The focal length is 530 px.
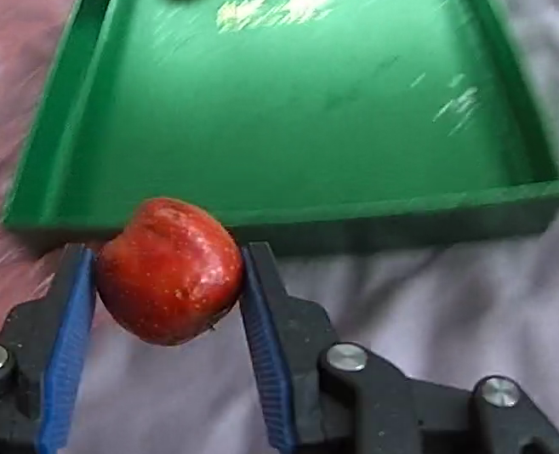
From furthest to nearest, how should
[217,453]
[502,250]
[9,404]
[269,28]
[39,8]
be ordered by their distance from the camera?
[39,8], [269,28], [502,250], [217,453], [9,404]

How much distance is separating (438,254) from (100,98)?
18.3 cm

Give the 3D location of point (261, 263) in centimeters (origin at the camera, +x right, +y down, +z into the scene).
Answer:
(-0.4, 0.8, 11.3)

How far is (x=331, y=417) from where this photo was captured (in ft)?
0.26

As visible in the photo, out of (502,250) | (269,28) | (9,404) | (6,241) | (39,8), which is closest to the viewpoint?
(9,404)

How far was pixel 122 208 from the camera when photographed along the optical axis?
22.3cm

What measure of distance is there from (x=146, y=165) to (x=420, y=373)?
14.9 cm

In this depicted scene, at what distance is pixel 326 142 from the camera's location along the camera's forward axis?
22.6cm

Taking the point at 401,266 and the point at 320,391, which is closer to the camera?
the point at 320,391

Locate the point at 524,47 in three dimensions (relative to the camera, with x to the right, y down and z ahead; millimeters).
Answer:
(125, -80, 229)

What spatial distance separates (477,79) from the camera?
0.749ft

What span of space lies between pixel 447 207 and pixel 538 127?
0.06 metres

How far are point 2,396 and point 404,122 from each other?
0.20 metres

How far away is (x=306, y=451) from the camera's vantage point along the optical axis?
0.08 metres

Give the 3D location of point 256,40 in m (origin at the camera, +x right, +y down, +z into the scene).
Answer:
(-0.010, -0.096, 0.260)

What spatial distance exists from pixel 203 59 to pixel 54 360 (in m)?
0.21

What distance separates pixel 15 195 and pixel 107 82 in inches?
3.60

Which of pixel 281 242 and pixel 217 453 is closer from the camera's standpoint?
pixel 217 453

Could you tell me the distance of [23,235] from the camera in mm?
195

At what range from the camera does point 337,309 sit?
19.0cm

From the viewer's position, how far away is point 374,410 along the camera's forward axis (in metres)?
0.08

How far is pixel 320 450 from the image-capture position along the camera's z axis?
0.08m

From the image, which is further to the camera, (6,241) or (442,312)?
(6,241)
